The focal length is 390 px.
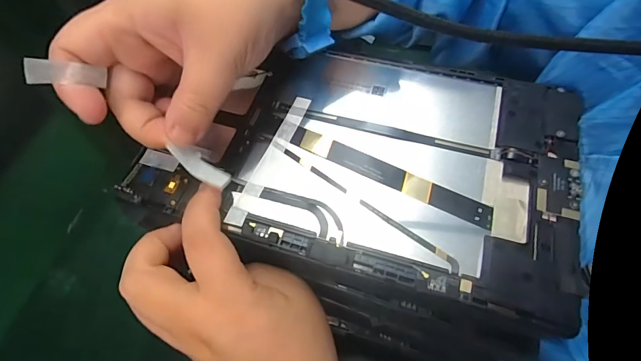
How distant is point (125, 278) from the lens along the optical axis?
0.17m

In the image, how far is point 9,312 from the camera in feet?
1.45

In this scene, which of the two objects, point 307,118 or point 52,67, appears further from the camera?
point 307,118

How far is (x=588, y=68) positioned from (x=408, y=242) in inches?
6.20

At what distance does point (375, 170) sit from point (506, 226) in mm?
72

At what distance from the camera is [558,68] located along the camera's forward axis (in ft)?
0.79

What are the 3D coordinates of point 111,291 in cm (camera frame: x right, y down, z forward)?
(-17.9, 9.4, 33.0)

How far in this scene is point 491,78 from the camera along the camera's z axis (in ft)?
0.80

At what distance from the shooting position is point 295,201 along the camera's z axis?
207mm

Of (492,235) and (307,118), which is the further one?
(307,118)

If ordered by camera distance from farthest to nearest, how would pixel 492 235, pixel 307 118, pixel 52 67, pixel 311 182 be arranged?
pixel 307 118 → pixel 311 182 → pixel 492 235 → pixel 52 67

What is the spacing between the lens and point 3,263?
46.2 cm

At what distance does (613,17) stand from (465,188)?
0.403ft

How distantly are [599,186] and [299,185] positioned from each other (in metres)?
0.16

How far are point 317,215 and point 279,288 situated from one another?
1.66 inches

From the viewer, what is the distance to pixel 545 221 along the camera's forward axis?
0.633ft

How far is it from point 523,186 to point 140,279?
0.636ft

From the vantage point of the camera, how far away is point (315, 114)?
0.24m

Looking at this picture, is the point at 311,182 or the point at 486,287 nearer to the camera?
the point at 486,287

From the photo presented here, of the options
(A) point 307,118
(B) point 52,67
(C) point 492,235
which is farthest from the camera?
(A) point 307,118

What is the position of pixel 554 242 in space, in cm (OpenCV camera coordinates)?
(11.3, 3.0, 18.7)

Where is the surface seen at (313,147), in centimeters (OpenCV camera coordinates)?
(-0.4, -1.9, 22.4)

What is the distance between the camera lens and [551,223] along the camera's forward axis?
19.2 cm
